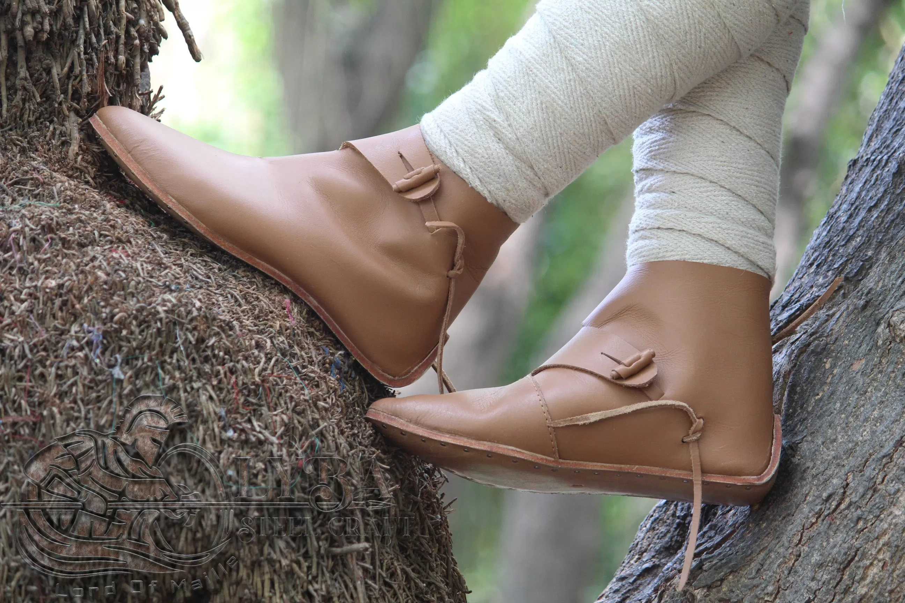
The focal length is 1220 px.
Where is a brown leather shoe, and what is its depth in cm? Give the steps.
Location: (333, 230)
Edge pixels: (94, 125), (474, 288)
Size in the image = sqrt((474 - 94)^2 + (288 - 125)^2) = 413 px
Real size: about 27.5 cm
Depth = focal length * real size / size in the image = 1220 * 27.5 / 413 = 81.2 cm
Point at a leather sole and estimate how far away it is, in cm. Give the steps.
Location: (573, 474)
Edge pixels: (374, 423), (765, 492)
Size in the image = sqrt((765 - 374)^2 + (492 - 423)^2) = 397 px
Real size: about 26.0 cm
Depth = focal length * real size / size in the image = 1220 * 26.0 / 397 = 79.9 cm
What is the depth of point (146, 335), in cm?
71.2
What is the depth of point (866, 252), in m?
0.854
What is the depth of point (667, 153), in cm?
85.4
